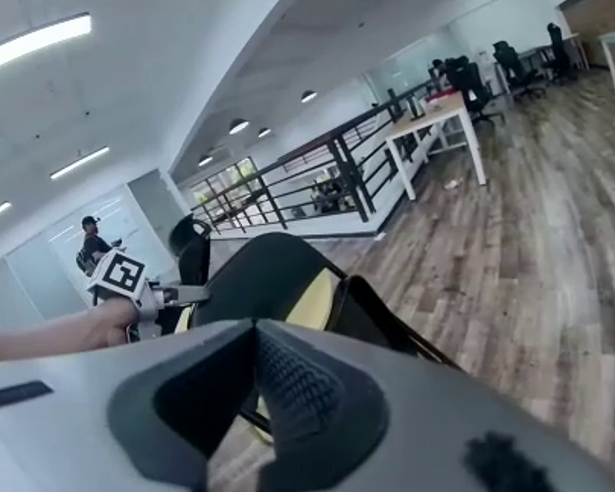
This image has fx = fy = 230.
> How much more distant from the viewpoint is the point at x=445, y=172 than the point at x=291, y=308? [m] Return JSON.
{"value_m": 1.93}
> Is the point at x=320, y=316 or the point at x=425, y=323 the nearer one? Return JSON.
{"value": "point at x=320, y=316"}
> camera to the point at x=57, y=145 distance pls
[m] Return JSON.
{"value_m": 2.58}
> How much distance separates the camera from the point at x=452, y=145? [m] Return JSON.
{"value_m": 2.99}
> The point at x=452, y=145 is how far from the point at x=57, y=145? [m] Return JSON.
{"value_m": 7.02}
